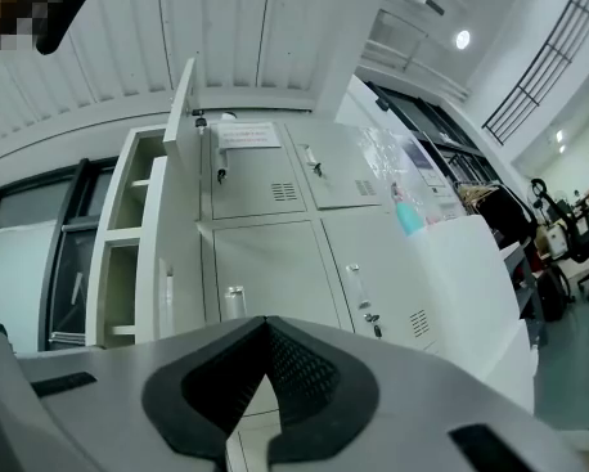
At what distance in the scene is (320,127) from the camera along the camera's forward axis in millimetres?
733

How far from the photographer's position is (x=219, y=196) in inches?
19.32

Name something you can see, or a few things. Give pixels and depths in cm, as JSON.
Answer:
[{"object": "closed grey locker doors", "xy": [261, 260], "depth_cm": 44.8}]

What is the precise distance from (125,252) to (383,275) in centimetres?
72.1

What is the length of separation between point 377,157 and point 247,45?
4.371 feet

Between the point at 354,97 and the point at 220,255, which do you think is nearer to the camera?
the point at 220,255

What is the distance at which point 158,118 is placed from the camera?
3.669 ft

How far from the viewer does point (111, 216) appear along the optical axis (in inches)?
15.33

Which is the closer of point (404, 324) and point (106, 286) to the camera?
point (106, 286)

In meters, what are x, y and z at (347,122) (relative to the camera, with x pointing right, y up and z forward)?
(0.539, 1.079, 1.685)

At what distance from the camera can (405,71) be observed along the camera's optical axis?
3.326 meters

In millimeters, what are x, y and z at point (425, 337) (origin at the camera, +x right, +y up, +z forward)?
(357, -276, 456)

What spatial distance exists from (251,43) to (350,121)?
3.735 ft

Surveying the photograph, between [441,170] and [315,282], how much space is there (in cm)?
307.0

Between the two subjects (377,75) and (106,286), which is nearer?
(106,286)

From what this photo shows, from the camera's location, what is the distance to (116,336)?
11.72 inches

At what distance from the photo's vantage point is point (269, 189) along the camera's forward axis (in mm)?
538

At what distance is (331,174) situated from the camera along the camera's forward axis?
2.037 feet
